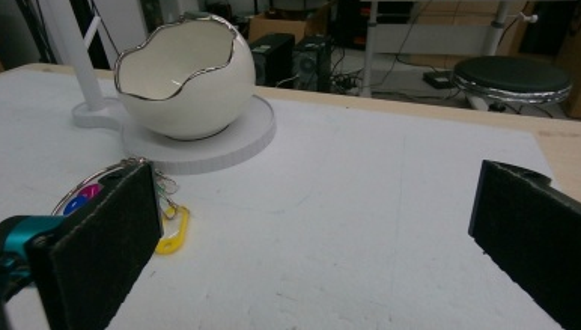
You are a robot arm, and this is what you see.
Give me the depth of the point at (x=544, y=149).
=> Approximately 32.9 cm
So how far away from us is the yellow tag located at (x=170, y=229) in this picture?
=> Approximately 24.3 cm
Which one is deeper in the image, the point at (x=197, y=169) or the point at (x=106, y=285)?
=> The point at (x=197, y=169)
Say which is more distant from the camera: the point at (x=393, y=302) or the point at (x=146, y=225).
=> The point at (x=393, y=302)
